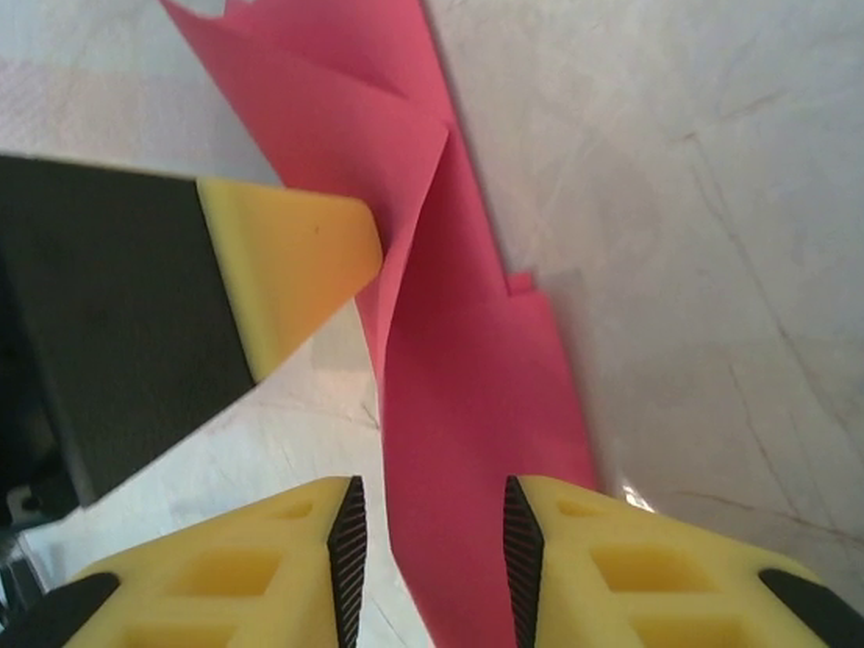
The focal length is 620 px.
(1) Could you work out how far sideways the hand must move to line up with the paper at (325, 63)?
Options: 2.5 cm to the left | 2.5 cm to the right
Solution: 2.5 cm to the left
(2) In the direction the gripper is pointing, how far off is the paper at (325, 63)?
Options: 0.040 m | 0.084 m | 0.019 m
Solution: 0.084 m
